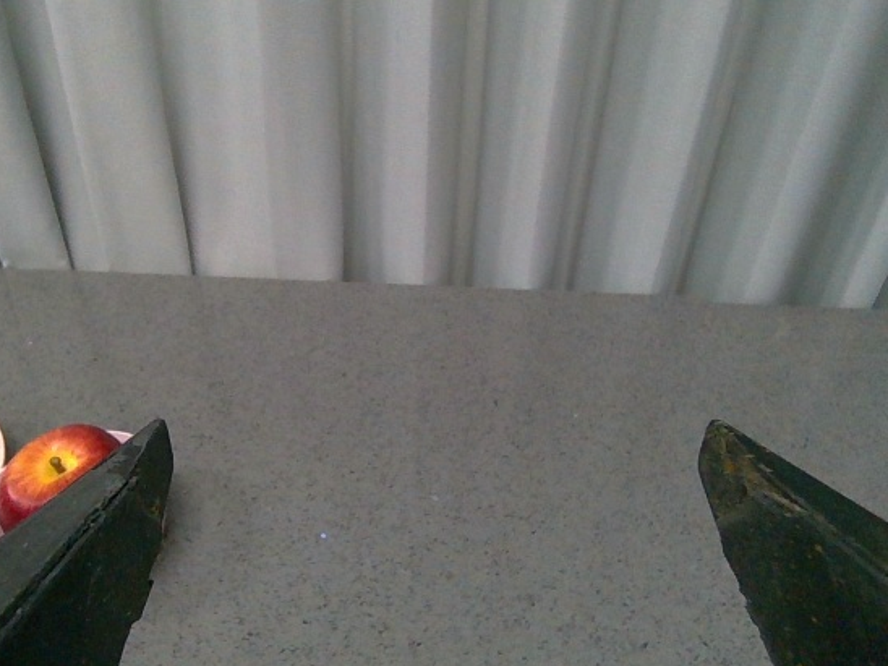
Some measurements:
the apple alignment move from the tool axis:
19 centimeters left and 20 centimeters down
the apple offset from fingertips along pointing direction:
20 centimeters
